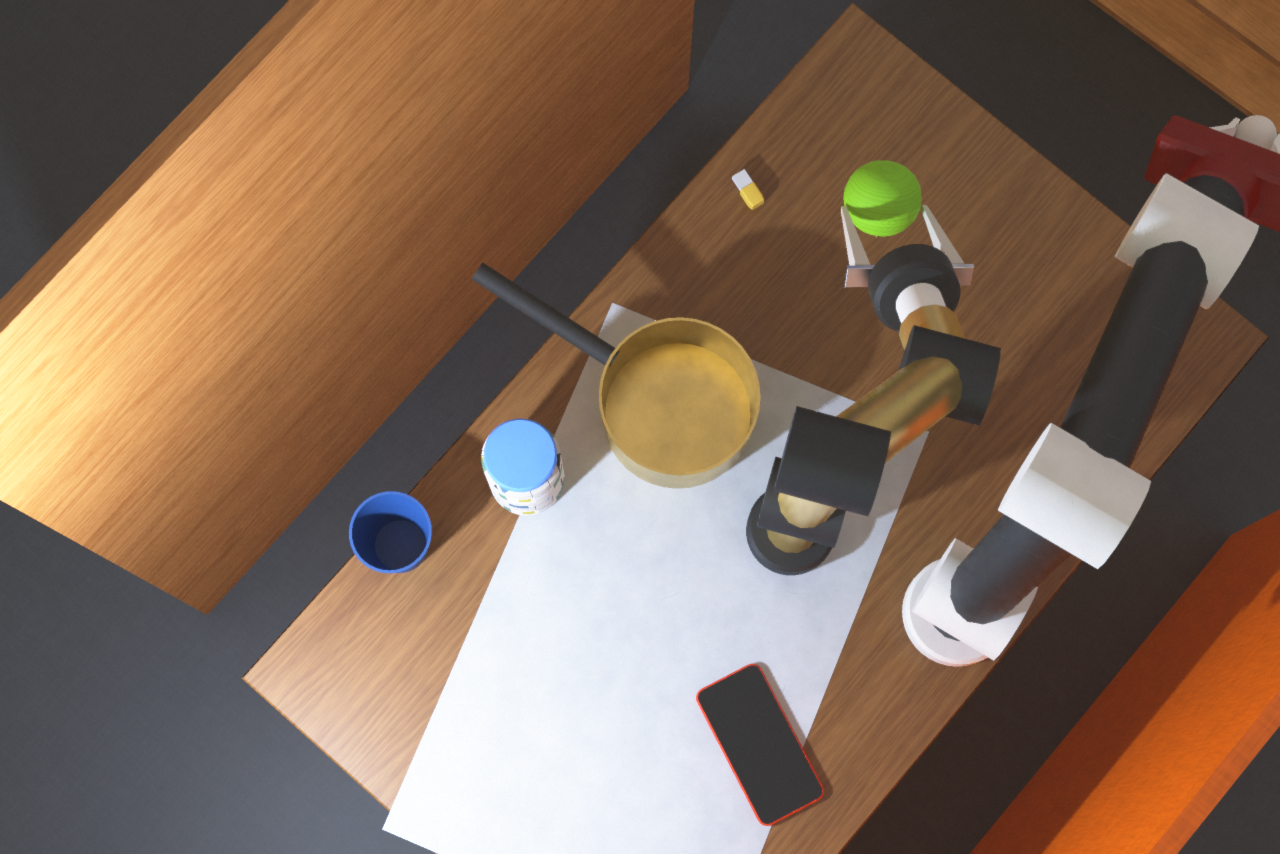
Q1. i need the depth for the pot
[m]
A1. 2.29 m

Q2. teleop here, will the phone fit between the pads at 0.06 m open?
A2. No

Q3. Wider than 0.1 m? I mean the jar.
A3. No

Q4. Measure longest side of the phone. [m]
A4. 0.16 m

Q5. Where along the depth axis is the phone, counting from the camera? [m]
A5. 2.21 m

